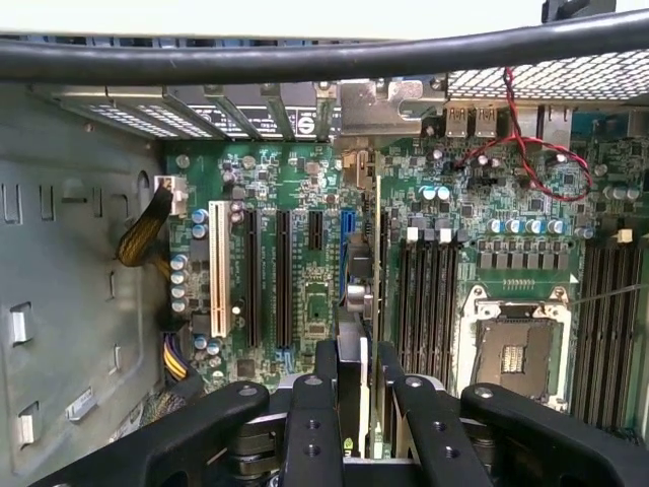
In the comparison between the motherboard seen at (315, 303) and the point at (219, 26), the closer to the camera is the point at (219, 26).
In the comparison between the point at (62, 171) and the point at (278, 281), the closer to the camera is the point at (62, 171).
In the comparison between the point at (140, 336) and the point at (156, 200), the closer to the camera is the point at (156, 200).
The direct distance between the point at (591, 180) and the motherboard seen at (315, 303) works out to 199 millimeters.
